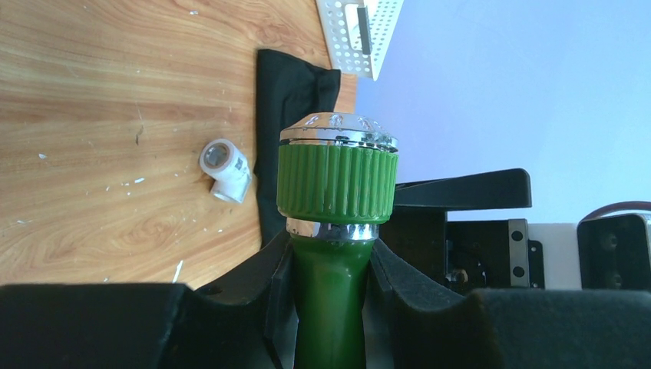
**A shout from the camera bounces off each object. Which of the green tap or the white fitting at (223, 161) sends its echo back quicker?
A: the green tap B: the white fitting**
A

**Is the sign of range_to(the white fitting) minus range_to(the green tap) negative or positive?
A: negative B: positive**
B

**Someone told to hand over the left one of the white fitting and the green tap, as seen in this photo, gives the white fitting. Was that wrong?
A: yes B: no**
B

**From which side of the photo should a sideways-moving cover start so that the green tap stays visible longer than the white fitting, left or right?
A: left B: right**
A

